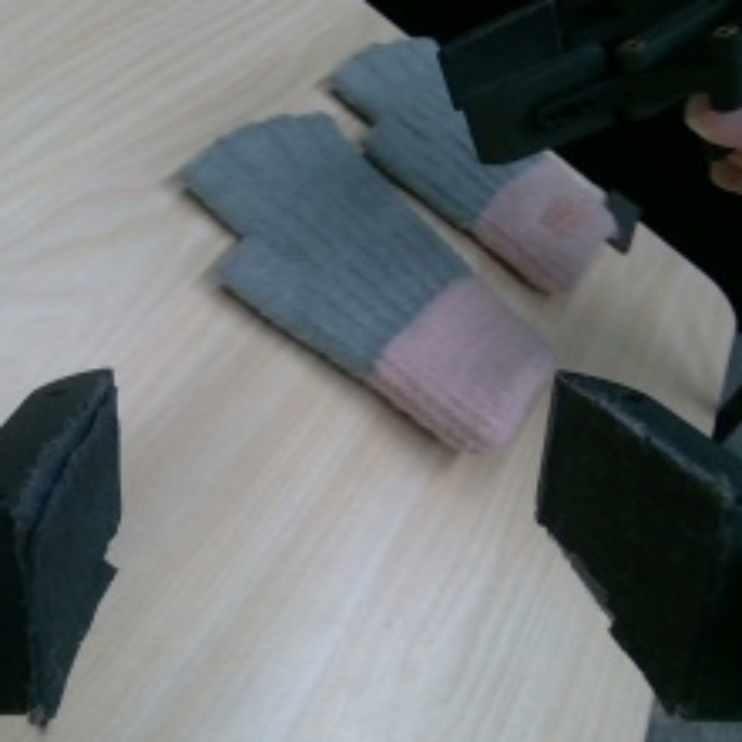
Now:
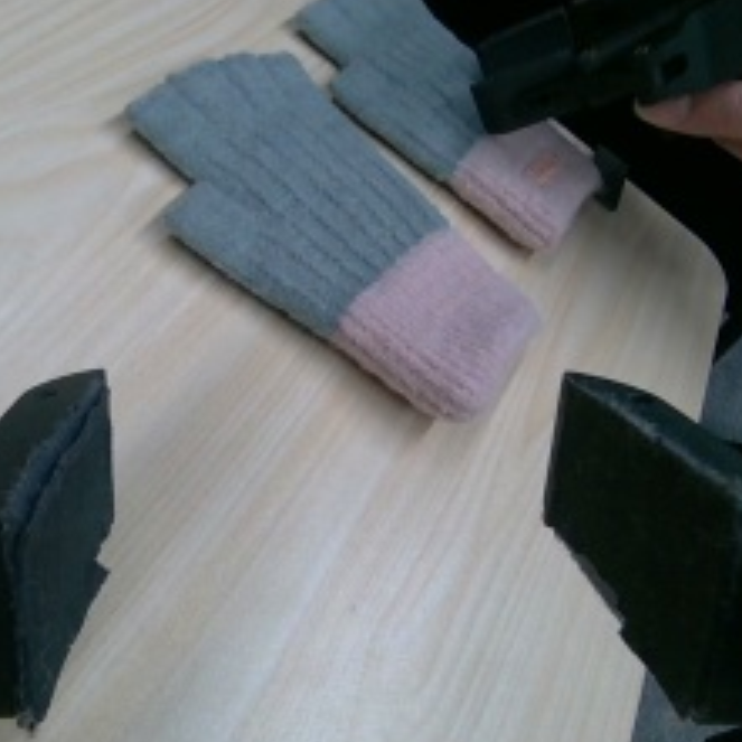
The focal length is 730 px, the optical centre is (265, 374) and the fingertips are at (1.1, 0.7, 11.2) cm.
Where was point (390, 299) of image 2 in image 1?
[419, 343]
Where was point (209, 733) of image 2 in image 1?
[262, 733]
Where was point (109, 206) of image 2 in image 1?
[166, 259]
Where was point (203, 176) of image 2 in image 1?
[250, 231]
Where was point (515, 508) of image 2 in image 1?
[535, 534]
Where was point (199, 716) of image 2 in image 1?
[255, 719]
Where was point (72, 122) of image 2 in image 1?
[132, 183]
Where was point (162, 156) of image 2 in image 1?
[213, 213]
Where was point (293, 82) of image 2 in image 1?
[329, 140]
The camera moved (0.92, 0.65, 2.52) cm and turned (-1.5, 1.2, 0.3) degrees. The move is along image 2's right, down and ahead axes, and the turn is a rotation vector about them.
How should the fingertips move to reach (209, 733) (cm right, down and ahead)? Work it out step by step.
Match in image 1: (262, 733)
Lens distortion: small
With the camera's turn undone = (262, 733) rotated by (1.5, -1.2, -0.3) degrees = (249, 710)
Disparity in x = 249 - 209 = 40 px
Pixels from centre = 249 - 265 = -16 px
Depth = (focal length * move right - pixels from centre * move ahead) / disparity = (730 * 0.92 - (-16) * 2.52) / 40 = (671.6 - (-40.32)) / 40 = 711.92 / 40 = 17.8 cm
Right of the camera = (x - centre x) * depth / focal length = (209 - 265) * 17.8 / 730 = -1.4 cm
Down from the camera = (y - centre y) * depth / focal length = (733 - 374) * 17.8 / 730 = 8.8 cm
Offset = (right, down, depth) - fingertips = (-1.4, 8.8, 17.8) - (1.1, 0.7, 11.2) = (-2.5, 8.1, 6.6) cm
Between the fingers? no
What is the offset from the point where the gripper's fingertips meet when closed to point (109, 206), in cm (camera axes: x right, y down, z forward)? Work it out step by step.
Match in image 1: (166, 259)
Lens distortion: small
With the camera's turn undone = (166, 259) rotated by (1.5, -1.2, -0.3) degrees = (149, 240)
Disparity in x = 149 - 109 = 40 px
Pixels from centre = 149 - 265 = -116 px
Depth = (focal length * move right - pixels from centre * move ahead) / disparity = (730 * 0.92 - (-116) * 2.52) / 40 = (671.6 - (-292.32)) / 40 = 963.92 / 40 = 24.1 cm
Right of the camera = (x - centre x) * depth / focal length = (109 - 265) * 24.1 / 730 = -5.2 cm
Down from the camera = (y - centre y) * depth / focal length = (206 - 374) * 24.1 / 730 = -5.5 cm
Offset = (right, down, depth) - fingertips = (-5.2, -5.5, 24.1) - (1.1, 0.7, 11.2) = (-6.3, -6.2, 12.9) cm
Between the fingers? no
